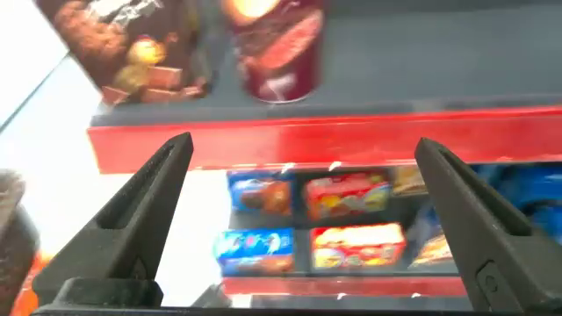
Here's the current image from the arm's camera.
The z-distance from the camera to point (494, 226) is 7.9 cm.
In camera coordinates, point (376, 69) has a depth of 23.2 cm.
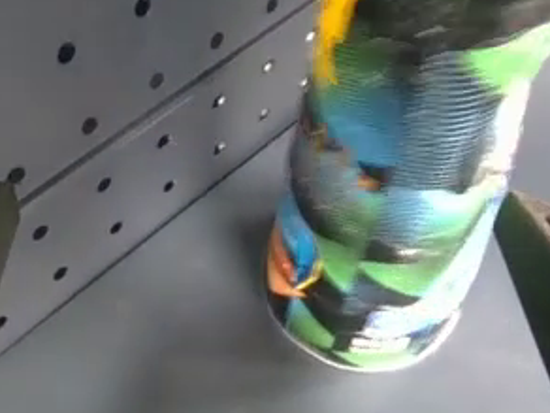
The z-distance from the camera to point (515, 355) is 21.5 cm.
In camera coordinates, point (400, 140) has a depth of 12.6 cm.
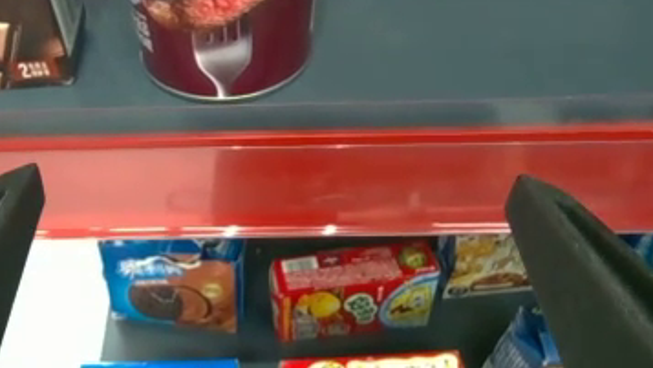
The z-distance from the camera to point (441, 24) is 25.1 cm.
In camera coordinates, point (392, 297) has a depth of 56.9 cm.
